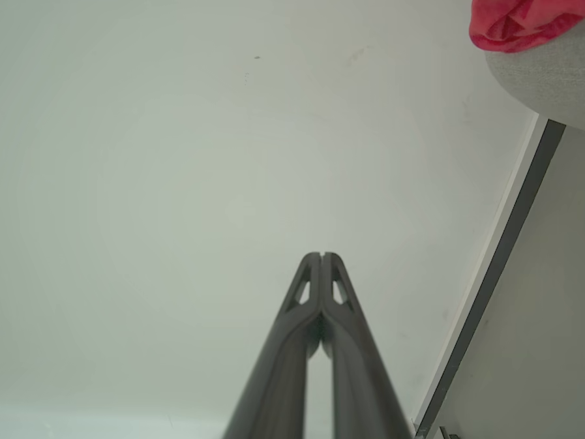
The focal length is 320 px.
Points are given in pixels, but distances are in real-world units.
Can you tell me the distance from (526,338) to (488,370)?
6.27 inches

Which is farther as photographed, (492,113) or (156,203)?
(156,203)

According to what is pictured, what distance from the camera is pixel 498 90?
539 mm

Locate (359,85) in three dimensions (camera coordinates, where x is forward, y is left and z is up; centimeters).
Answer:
(55.7, -11.5, 23.1)

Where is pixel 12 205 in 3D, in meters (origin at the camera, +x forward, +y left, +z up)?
(0.694, 0.575, 0.028)

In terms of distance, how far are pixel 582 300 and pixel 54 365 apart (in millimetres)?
1258

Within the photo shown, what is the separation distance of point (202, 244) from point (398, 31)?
54.7cm

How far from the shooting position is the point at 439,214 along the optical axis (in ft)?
2.104

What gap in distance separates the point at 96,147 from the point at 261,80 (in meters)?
0.334

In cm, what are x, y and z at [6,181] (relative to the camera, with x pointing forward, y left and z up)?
(67.2, 56.5, 7.5)

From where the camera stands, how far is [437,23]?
1.672 feet

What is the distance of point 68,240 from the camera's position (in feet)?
2.369

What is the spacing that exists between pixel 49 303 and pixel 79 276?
0.128m

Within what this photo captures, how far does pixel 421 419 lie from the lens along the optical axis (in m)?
0.890

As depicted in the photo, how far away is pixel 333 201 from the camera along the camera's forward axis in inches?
25.40

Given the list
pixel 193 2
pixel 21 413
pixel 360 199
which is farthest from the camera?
pixel 21 413

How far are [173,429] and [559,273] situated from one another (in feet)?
3.741

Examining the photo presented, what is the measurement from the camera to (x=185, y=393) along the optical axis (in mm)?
909

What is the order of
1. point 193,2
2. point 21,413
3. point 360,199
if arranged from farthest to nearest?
point 21,413
point 360,199
point 193,2

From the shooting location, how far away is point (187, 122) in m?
0.603

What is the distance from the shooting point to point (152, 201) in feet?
2.206

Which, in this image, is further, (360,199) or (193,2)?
(360,199)

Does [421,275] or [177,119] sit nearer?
[177,119]
